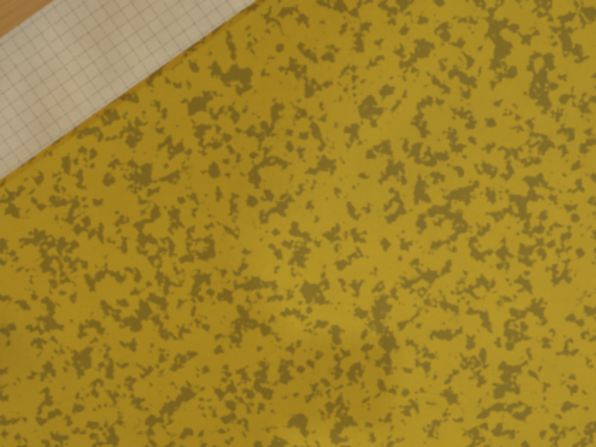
Prompt: Next, the distance between pixel (319, 195) and pixel (325, 16).
[1] 8.9cm
[2] 4.1cm
Response: 2

Prompt: Need depth of pixel (325, 16) from the camera.
[1] 19.2cm
[2] 39.3cm
Response: 1

Prompt: Estimate depth: pixel (474, 311).
[1] 88.0cm
[2] 19.8cm
[3] 41.7cm
[4] 9.4cm
Response: 2

Prompt: How far would I have to move to get from pixel (44, 2) to pixel (290, 363) in a straight line?
[1] 89.9cm
[2] 134.3cm
Response: 1

Prompt: How far away from the viewer does pixel (290, 363) sit?
[1] 19.9cm
[2] 28.5cm
Response: 1

Prompt: how far between pixel (442, 318) and pixel (474, 311)
Response: 0.8cm.

Prompt: From this vantage point, how far off is pixel (44, 2)?
[1] 186.6cm
[2] 52.9cm
[3] 99.3cm
[4] 350.6cm
Response: 3

Prompt: Say whether pixel (442, 318) is located less than 28cm from the camera that shot this.
[1] No
[2] Yes
Response: 2

